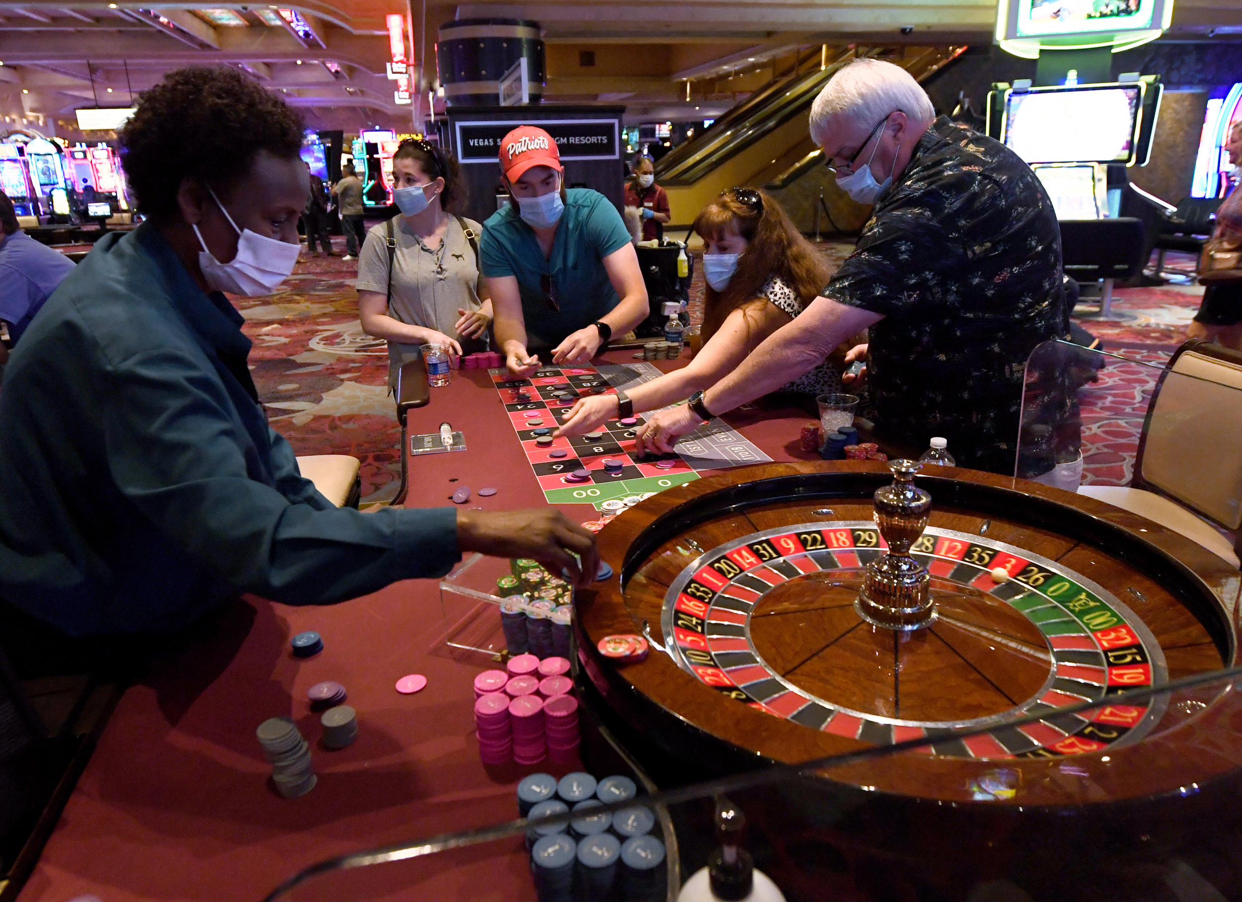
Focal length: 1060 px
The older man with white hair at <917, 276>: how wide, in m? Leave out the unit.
0.43
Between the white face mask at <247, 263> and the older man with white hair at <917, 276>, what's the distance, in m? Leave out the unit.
1.19
